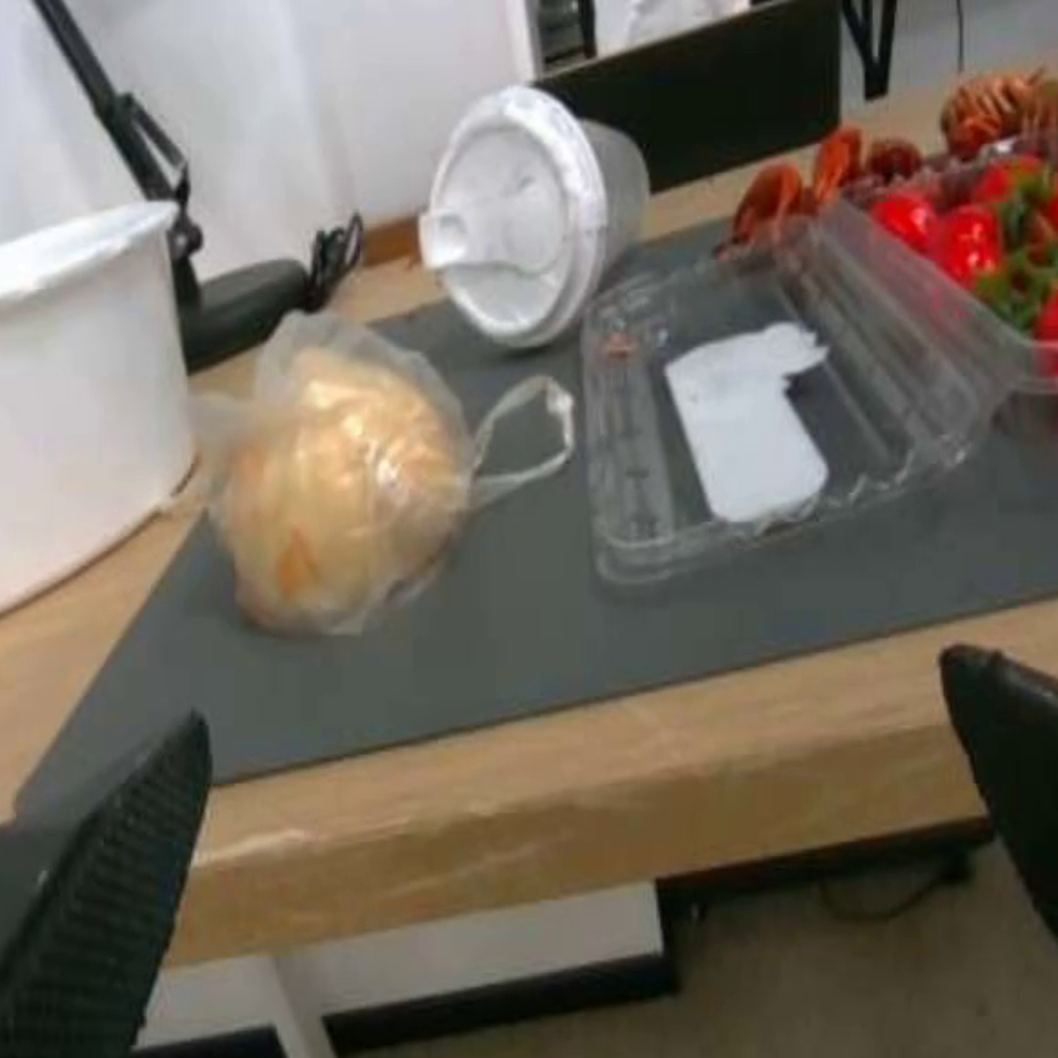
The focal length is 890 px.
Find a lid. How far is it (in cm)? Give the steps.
Location: (511, 229)
Opposite edges: (433, 187), (604, 244)
Size in the image = sqrt((604 - 433)^2 + (244 - 187)^2) = 180 px
Real size: about 8.6 cm
Distance from the camera = focal length * real size / size in the image = 890 * 8.6 / 180 = 42.5 cm
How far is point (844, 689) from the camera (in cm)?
19.6
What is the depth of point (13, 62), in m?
0.768
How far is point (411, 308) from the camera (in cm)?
59.9
